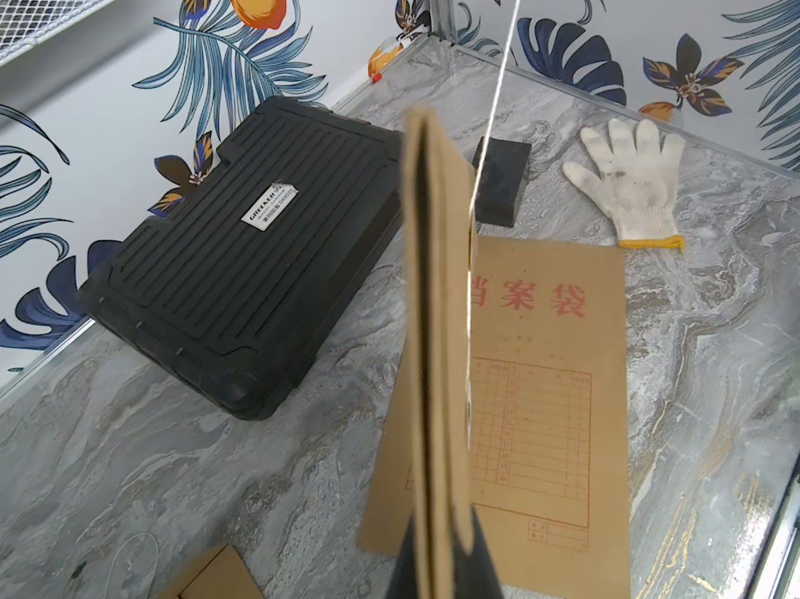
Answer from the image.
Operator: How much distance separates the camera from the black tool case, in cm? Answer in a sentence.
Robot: From the lens, the black tool case is about 46.5 cm away.
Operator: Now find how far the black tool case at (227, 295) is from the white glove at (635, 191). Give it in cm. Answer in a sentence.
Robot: The real-world distance between the white glove at (635, 191) and the black tool case at (227, 295) is approximately 49.9 cm.
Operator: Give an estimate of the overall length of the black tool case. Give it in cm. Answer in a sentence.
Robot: The overall length of the black tool case works out to 35.1 cm.
